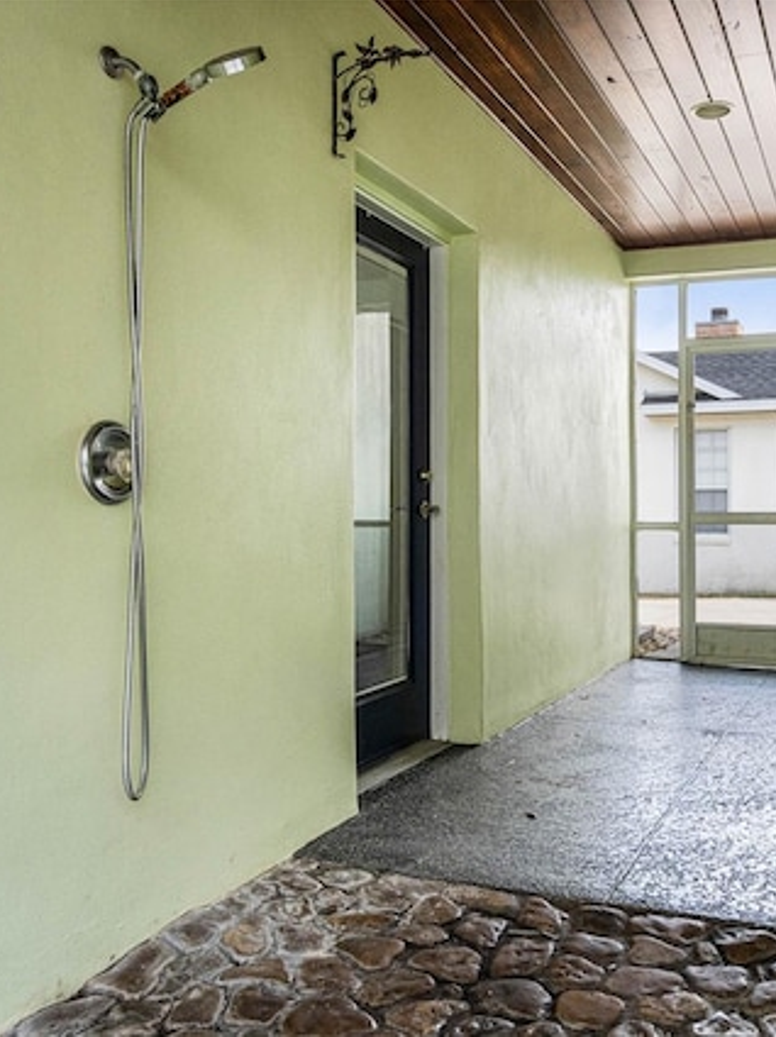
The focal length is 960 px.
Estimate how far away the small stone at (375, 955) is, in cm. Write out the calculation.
Edges: (338, 947), (405, 945)
Physical span ≈ 14.9 cm
Span in pixels = √((405 − 338)² + (947 − 945)²) = 67 px
Distance from the camera = focal length × physical span ÷ span in pixels = 960 × 14.9 ÷ 67 = 213.5 cm
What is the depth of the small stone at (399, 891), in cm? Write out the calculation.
Edges: (373, 878), (438, 893)
Physical span ≈ 17.3 cm
Span in pixels = √((438 − 373)² + (893 − 878)²) = 67 px
Distance from the camera = focal length × physical span ÷ span in pixels = 960 × 17.3 ÷ 67 = 247.9 cm
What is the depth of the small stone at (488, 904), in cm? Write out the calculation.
Edges: (448, 894), (520, 906)
Physical span ≈ 18.2 cm
Span in pixels = √((520 − 448)² + (906 − 894)²) = 73 px
Distance from the camera = focal length × physical span ÷ span in pixels = 960 × 18.2 ÷ 73 = 239.3 cm
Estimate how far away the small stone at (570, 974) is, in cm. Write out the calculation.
Edges: (543, 974), (605, 974)
Physical span ≈ 13.2 cm
Span in pixels = 605 − 543 = 62 px
Distance from the camera = focal length × physical span ÷ span in pixels = 960 × 13.2 ÷ 62 = 204.4 cm
